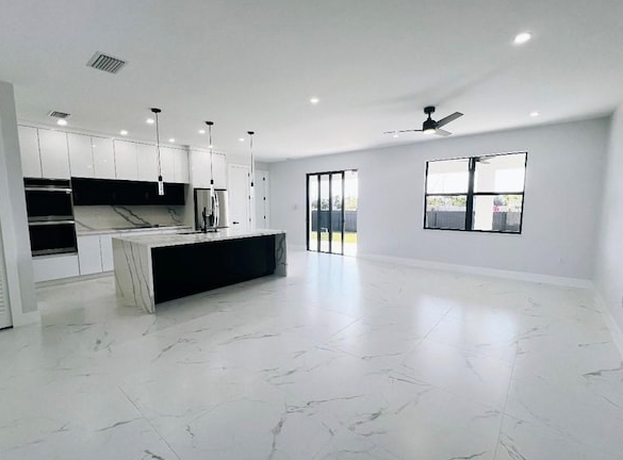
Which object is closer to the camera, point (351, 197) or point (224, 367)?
point (224, 367)

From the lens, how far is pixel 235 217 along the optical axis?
799cm

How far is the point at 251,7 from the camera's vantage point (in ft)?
6.84

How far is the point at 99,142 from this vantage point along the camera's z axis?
5.70 m

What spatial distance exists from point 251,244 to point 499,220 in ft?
15.7

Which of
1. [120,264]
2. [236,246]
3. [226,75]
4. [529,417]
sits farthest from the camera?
[236,246]

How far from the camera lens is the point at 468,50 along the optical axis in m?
2.64

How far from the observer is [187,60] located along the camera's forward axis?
2.83 metres

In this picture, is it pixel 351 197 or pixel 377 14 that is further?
pixel 351 197

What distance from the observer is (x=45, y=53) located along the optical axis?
2717 mm

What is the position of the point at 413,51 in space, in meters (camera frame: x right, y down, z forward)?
(0.91, -1.57, 2.66)

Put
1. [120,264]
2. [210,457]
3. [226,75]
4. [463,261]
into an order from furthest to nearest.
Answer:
[463,261], [120,264], [226,75], [210,457]

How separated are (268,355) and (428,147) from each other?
18.4 feet

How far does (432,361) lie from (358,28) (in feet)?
9.30

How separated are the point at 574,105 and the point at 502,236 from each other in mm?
2418

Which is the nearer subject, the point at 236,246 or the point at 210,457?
the point at 210,457

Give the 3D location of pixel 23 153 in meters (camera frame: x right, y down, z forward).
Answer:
(-4.70, -1.24, 4.89)

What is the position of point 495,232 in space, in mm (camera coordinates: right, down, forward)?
(3574, 59, 5747)

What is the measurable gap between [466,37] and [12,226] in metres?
5.00

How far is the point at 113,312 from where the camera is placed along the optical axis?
3.87 meters

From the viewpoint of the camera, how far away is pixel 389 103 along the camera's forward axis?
4.02 m

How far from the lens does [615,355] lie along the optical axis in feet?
8.96

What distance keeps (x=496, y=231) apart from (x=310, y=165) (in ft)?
16.6
